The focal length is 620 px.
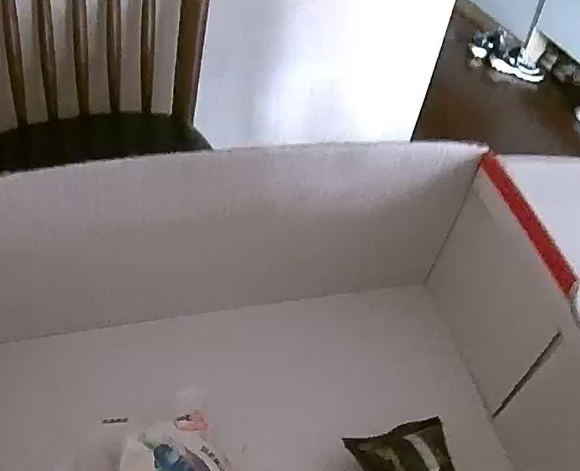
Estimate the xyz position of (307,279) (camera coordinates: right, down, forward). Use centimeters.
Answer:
(1.0, 2.5, 35.1)

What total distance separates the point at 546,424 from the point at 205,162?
206mm

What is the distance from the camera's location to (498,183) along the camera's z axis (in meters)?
0.312

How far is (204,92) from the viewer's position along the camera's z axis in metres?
1.151

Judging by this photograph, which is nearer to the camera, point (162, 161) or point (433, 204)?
point (162, 161)

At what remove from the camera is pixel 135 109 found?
1.036 meters

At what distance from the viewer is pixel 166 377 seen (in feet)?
1.020

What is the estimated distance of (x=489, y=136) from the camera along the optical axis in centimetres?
208.5

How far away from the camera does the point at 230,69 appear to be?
3.738 ft

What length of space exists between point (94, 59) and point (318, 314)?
30.04 inches

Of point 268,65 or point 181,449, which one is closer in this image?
point 181,449

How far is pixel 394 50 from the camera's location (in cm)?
126.0

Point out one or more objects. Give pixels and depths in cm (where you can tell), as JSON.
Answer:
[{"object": "dark olive foil packet", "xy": [413, 461]}, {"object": "brown wooden slat-back chair", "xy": [64, 36], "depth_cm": 91.9}]

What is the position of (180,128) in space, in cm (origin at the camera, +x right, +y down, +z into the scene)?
(-17.9, -18.1, 102.9)

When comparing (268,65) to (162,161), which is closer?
(162,161)

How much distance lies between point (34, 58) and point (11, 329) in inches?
29.44

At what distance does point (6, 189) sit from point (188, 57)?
0.786 metres

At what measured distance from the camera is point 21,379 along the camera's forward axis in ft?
0.958
